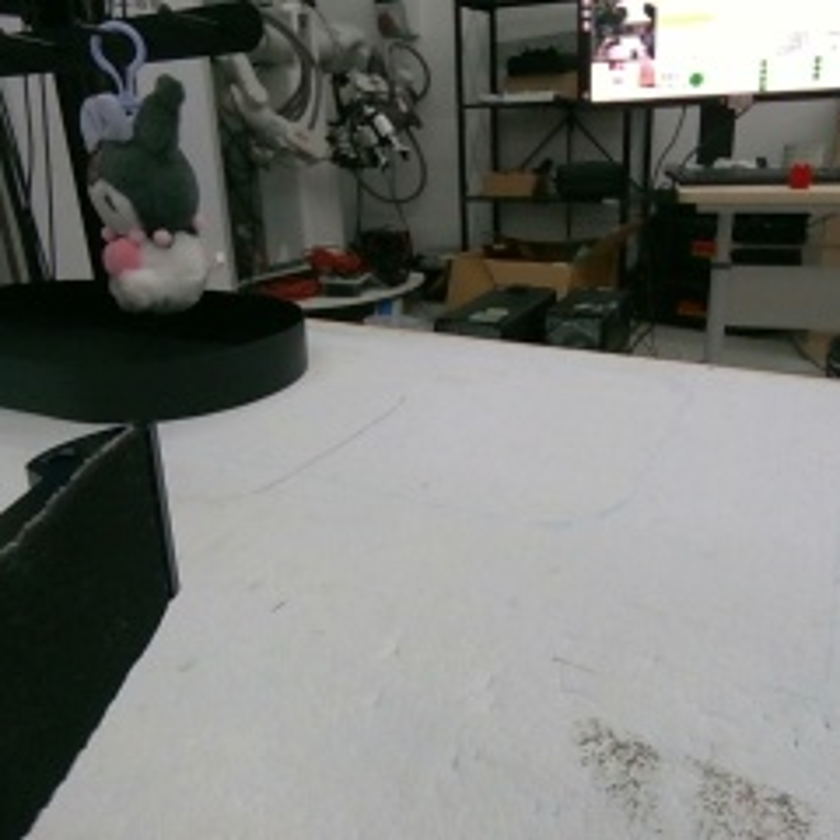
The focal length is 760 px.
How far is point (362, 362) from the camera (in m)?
0.454
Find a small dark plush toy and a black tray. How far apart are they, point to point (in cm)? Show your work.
Small dark plush toy: pixel (145, 183), depth ≈ 42.1 cm
Black tray: pixel (222, 355), depth ≈ 37.5 cm
Gap across the image ≈ 11.4 cm
Depth gap = 42.1 − 37.5 = 4.6 cm
Total distance = √(gap across the image² + depth gap²) = √(11.4² + 4.6²) = 12.3 cm
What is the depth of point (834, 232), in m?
2.242
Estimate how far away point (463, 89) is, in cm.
303.8
